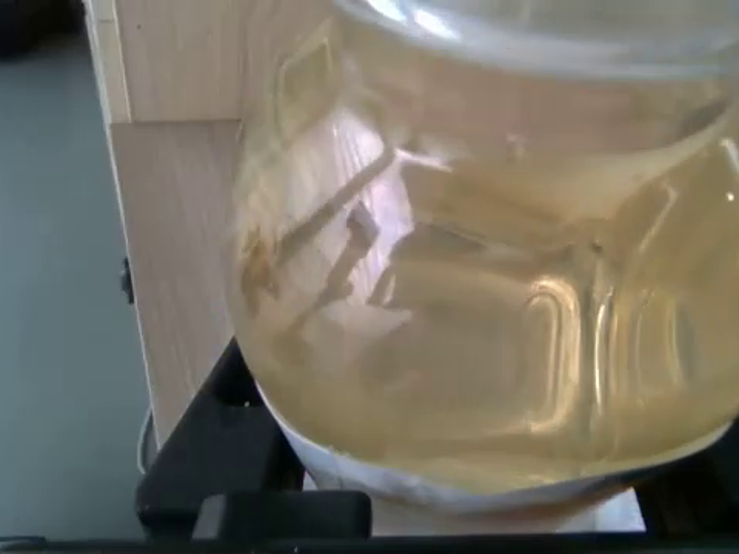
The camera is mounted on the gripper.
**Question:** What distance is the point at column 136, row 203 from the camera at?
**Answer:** 51.3 centimetres

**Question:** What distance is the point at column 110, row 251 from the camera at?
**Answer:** 131.4 centimetres

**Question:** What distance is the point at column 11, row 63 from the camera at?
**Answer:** 168.8 centimetres

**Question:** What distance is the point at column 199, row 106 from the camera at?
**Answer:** 60.6 centimetres

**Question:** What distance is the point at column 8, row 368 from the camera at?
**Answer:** 109.8 centimetres

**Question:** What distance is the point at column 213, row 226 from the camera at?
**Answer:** 51.7 centimetres

